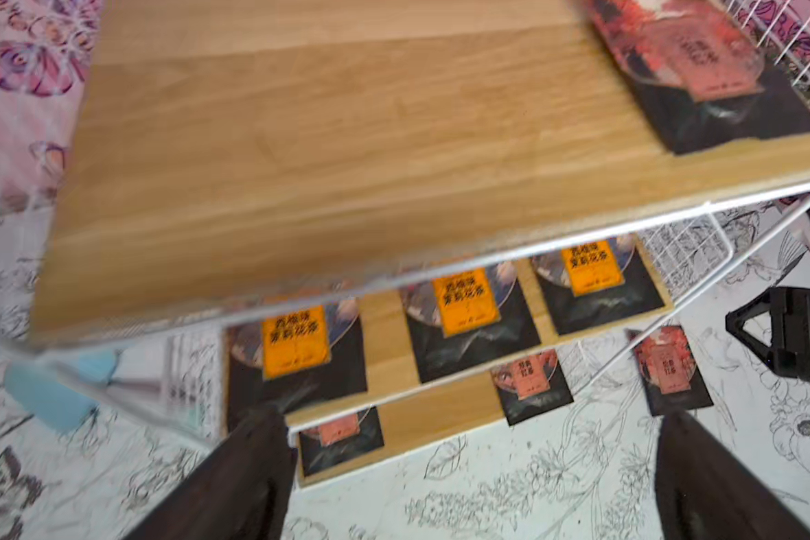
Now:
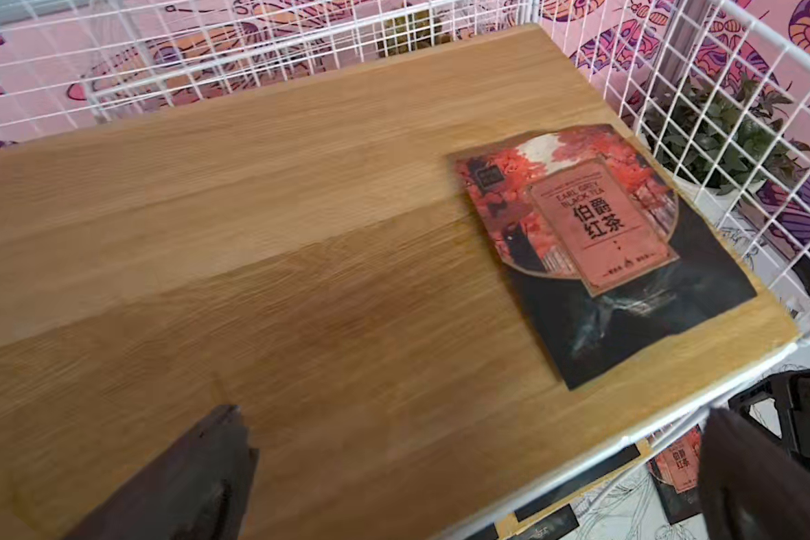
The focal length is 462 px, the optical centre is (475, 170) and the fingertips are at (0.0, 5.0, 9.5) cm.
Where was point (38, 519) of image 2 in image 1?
[279, 159]
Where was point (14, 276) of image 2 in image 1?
[223, 10]
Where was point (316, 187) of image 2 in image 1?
out of view
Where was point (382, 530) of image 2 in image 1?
[533, 212]
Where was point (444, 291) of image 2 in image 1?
[572, 83]
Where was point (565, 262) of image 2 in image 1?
[674, 76]
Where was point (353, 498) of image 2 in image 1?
[511, 190]
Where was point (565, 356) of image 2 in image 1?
[671, 137]
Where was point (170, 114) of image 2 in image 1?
out of view
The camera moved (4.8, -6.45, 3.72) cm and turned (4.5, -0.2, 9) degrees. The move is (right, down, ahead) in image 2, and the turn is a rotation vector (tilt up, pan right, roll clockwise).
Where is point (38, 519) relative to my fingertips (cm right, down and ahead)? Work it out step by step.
Same point in image 1: (279, 159)
Lens distortion: small
Without the rotation = (279, 159) rotated by (-4.5, 0.2, -9) degrees = (284, 226)
Parallax in y = 226 - 519 = -293 px
Pixels from centre = 226 - 170 = 56 px
Depth = (focal length * move down - pixels from centre * move ahead) / parallax = (462 * (-6.45) - 56 * 3.72) / (-293) = (-2979.9 - 208.32) / (-293) = -3188.22 / (-293) = 10.9 cm
Right of the camera ~ -10.3 cm
Down from the camera ~ 7.8 cm
From the fingertips = (right, down, depth) - fingertips = (-10.3, 7.8, 10.9) - (0.0, 5.0, 9.5) = (-10.3, 2.8, 1.4) cm
If I closed now, would that point be between the fingertips? no
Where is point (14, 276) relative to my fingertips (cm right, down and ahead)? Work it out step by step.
Same point in image 1: (223, 10)
Lens distortion: small
Without the rotation = (223, 10) rotated by (-4.5, 0.2, -9) degrees = (212, 90)
Parallax in x = 212 - 14 = 198 px
Pixels from centre = 212 - 475 = -263 px
Depth = (focal length * move right - pixels from centre * move ahead) / parallax = (462 * 4.8 - (-263) * 3.72) / 198 = (2217.6 - (-978.36)) / 198 = 3195.96 / 198 = 16.1 cm
Right of the camera ~ -16.1 cm
Down from the camera ~ 3.5 cm
From the fingertips = (right, down, depth) - fingertips = (-16.1, 3.5, 16.1) - (0.0, 5.0, 9.5) = (-16.1, -1.5, 6.6) cm
If I closed now, would that point be between the fingertips? no
